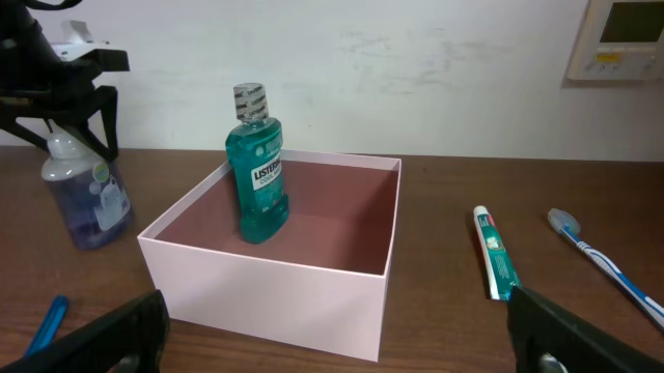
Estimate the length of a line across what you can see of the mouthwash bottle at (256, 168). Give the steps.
Physical span ≈ 17.8 cm
Edges: (248, 83), (263, 241)
Span in pixels = sqrt((263 - 248)^2 + (241 - 83)^2) = 159 px
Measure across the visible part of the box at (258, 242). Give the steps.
Physical span ≈ 23.9 cm
Edges: (146, 228), (389, 260)
Span in pixels = sqrt((389 - 146)^2 + (260 - 228)^2) = 245 px
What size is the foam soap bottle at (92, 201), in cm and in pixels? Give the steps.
Physical span ≈ 13.3 cm
Edges: (61, 133), (111, 240)
Span in pixels = sqrt((111 - 61)^2 + (240 - 133)^2) = 118 px
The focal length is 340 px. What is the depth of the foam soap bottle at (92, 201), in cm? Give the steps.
Distance = focal length * physical span / span in pixels = 340 * 13.3 / 118 = 38.3 cm
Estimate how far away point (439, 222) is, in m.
0.43
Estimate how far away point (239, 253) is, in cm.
38.3
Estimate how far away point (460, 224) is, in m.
0.43
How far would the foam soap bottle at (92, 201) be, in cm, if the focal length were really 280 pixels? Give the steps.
Distance = focal length * physical span / span in pixels = 280 * 13.3 / 118 = 31.6 cm
